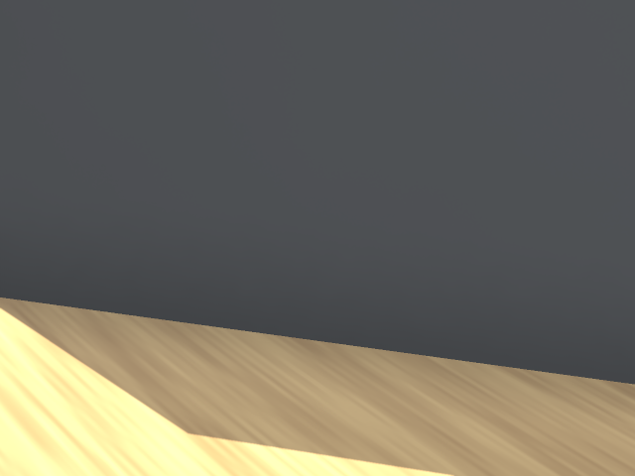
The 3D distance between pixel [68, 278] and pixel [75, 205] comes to 2.5cm.
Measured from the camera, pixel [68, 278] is 48.9cm away.
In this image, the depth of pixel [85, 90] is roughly 46.8cm.
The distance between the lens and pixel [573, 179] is 43.1cm.
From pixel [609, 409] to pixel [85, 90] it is 18.5cm.
